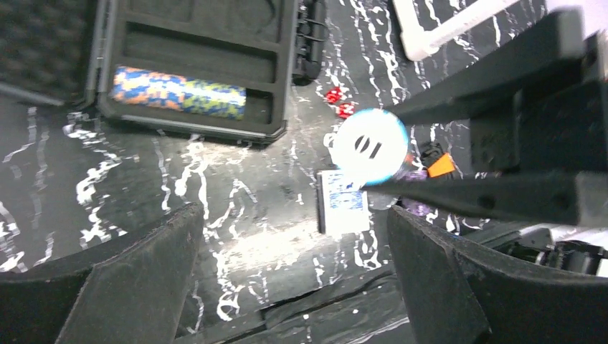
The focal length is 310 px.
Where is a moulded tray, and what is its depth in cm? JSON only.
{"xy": [216, 41], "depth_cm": 36.7}
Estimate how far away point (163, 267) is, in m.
0.106
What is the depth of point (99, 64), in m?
0.325
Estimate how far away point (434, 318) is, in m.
0.097
